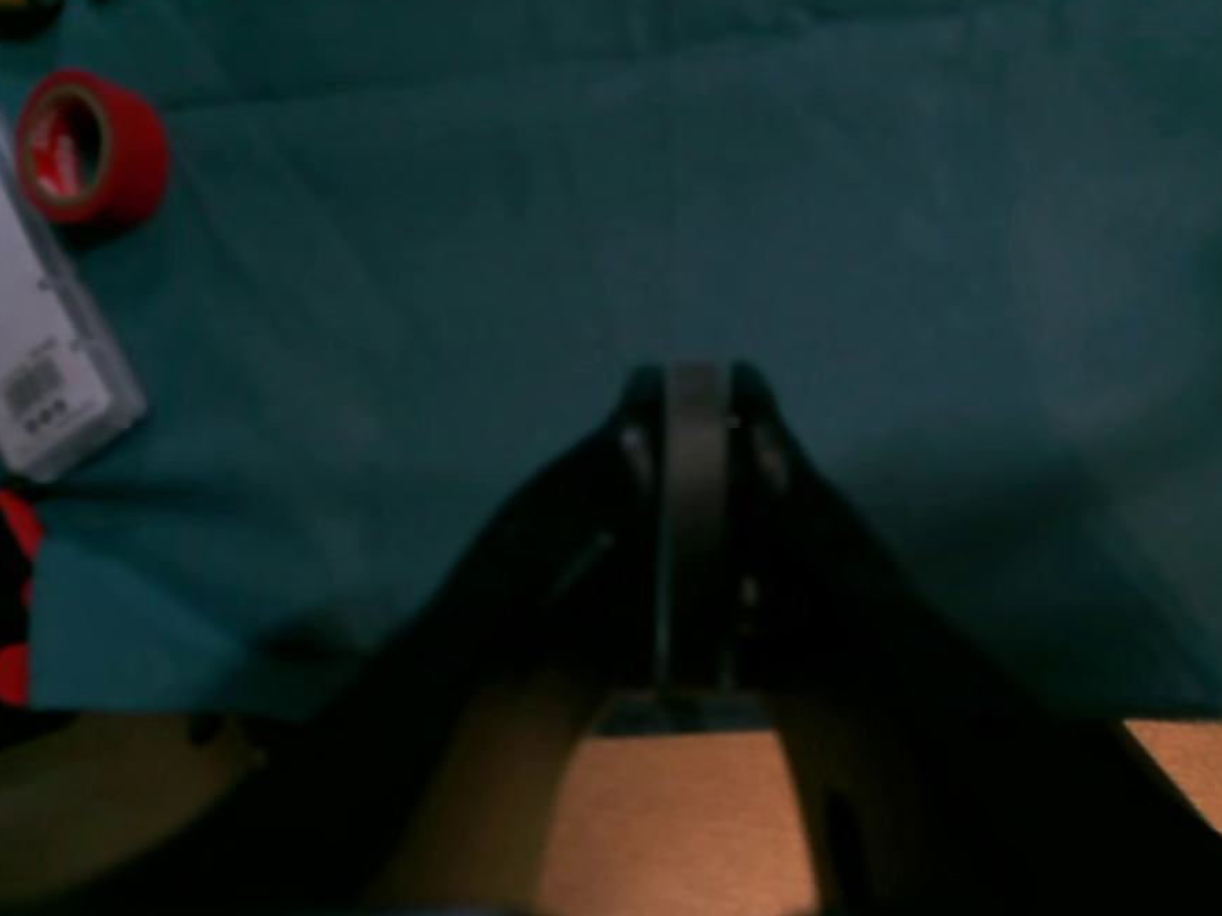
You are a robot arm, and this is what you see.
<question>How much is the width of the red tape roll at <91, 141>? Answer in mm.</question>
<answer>about 49 millimetres</answer>
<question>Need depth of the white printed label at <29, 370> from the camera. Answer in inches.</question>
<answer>about 9.6 inches</answer>
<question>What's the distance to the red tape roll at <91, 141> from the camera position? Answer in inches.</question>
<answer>about 9.9 inches</answer>
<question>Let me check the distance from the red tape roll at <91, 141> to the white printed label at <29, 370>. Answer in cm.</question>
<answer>about 8.0 centimetres</answer>
